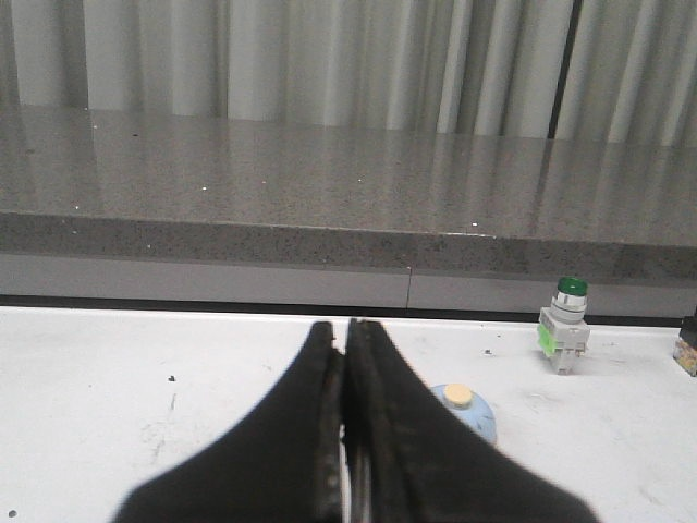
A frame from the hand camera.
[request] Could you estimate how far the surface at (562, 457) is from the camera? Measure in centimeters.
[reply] approx. 38 centimeters
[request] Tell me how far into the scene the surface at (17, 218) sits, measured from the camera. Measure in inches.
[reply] approx. 19 inches
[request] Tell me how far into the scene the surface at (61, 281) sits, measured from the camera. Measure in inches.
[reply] approx. 21 inches
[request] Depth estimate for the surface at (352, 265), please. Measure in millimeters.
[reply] approx. 526 millimeters
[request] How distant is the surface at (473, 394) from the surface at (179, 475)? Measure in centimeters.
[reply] approx. 34 centimeters
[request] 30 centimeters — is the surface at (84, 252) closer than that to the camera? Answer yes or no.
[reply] no
